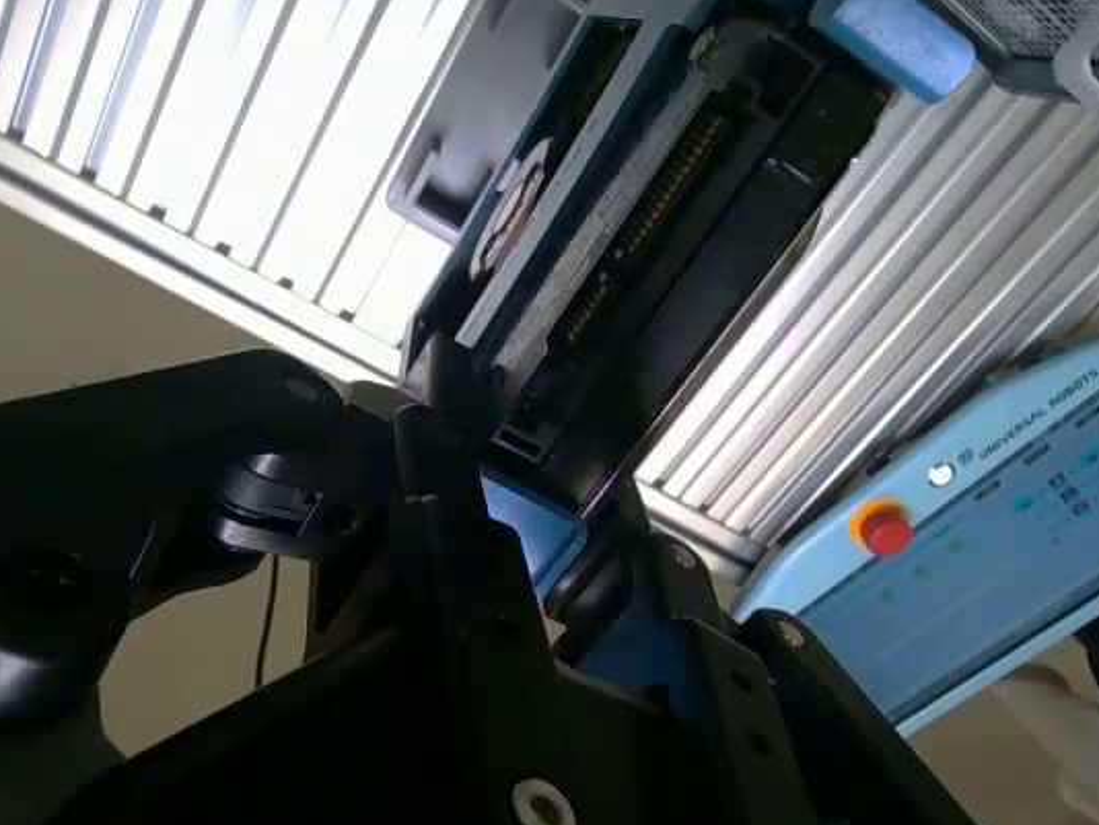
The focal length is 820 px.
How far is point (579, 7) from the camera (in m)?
0.381
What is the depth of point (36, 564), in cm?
6.9
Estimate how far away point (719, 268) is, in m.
0.124
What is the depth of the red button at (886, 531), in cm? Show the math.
True size ≈ 3.1 cm
Edge pixels: (861, 531), (912, 531)
Size in pixels = 912 - 861 = 51 px
Distance from the camera = focal length * true size / size in pixels = 820 * 3.1 / 51 = 49.8 cm
